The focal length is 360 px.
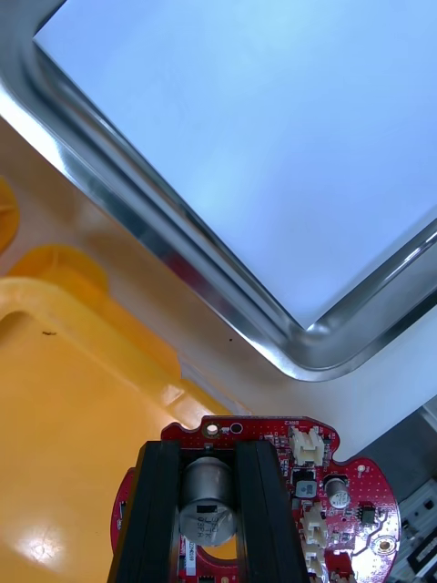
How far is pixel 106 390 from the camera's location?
0.763 ft

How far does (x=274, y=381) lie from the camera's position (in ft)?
0.824

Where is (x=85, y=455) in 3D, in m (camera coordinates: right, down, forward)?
(-0.088, 0.122, 0.251)

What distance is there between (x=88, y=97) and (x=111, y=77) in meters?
0.014

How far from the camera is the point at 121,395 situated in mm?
236

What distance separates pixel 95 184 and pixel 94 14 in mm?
74

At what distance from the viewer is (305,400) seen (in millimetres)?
263

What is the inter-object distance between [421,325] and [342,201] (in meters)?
0.117

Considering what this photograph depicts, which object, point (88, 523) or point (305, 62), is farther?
point (88, 523)

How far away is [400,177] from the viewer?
206 millimetres

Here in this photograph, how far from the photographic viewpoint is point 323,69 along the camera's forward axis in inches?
6.98

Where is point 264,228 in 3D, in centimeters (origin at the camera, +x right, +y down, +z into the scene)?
(3.1, -3.1, 20.4)

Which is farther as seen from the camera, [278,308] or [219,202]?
[278,308]

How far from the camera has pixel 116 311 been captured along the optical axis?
200 mm

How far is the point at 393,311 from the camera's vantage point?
213 mm

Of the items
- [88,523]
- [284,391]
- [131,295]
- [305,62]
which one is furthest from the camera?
[88,523]

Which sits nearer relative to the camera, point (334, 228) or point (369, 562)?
point (369, 562)

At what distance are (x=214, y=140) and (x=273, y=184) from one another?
4.0 cm

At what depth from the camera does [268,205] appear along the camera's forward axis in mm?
199

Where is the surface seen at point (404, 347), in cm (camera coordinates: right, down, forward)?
(14.2, 4.7, 25.9)

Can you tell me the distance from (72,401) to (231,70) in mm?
214

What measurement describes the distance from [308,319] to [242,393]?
0.233 ft

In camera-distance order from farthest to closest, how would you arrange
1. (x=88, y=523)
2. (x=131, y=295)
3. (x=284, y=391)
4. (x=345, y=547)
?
(x=88, y=523) → (x=284, y=391) → (x=131, y=295) → (x=345, y=547)
